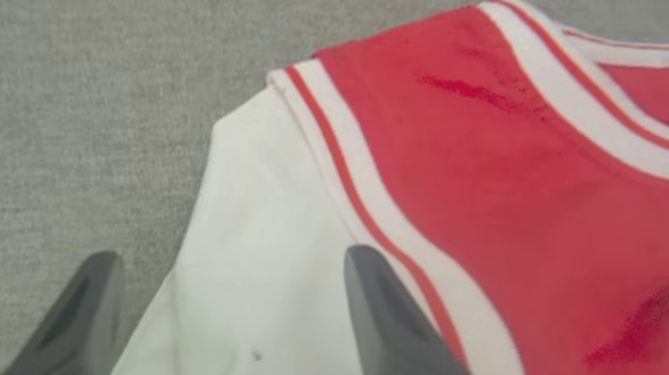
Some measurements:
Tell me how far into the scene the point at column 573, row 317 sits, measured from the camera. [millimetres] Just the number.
167
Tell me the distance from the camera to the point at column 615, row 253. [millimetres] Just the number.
180
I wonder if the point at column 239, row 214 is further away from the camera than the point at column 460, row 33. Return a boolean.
false
